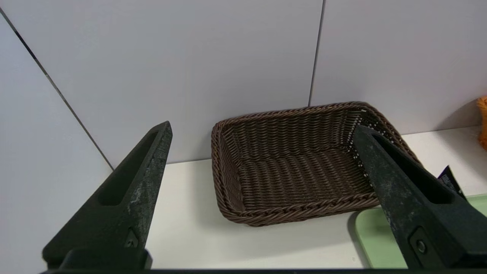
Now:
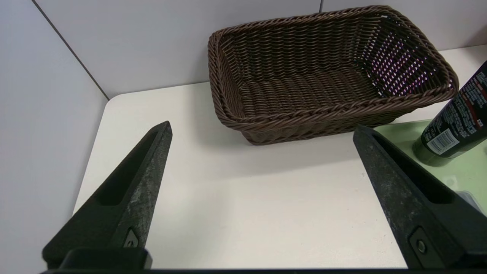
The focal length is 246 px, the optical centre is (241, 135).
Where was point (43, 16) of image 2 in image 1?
[70, 110]
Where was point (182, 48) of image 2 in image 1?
[187, 132]
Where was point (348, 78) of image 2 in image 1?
[336, 160]
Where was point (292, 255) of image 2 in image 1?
out of view
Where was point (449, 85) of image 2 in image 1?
hidden
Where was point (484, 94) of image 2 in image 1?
hidden
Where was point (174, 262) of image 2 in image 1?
out of view
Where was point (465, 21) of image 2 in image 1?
[432, 112]
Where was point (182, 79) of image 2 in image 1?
[186, 156]
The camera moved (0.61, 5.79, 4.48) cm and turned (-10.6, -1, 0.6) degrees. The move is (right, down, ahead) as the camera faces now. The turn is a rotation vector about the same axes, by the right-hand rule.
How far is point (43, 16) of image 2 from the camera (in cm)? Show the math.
Match in image 1: (70, 110)
Lens distortion: small
With the camera's turn undone = (70, 110) rotated by (10.6, 1, -0.6) degrees = (70, 65)
Parallax in y = 65 - 16 = 49 px
Pixels from centre = 65 - 135 = -70 px
Depth = (focal length · move down - pixels from centre · move ahead) / parallax = (246 · 5.79 - (-70) · 4.48) / 49 = (1424.34 - (-313.6)) / 49 = 1737.94 / 49 = 35.5 cm
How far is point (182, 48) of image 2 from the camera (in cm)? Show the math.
Match in image 1: (187, 132)
Lens distortion: small
With the camera's turn undone = (187, 132) rotated by (10.6, 1, -0.6) degrees = (190, 87)
Parallax in y = 87 - 48 = 39 px
Pixels from centre = 87 - 135 = -48 px
Depth = (focal length · move down - pixels from centre · move ahead) / parallax = (246 · 5.79 - (-48) · 4.48) / 39 = (1424.34 - (-215.04)) / 39 = 1639.38 / 39 = 42.0 cm
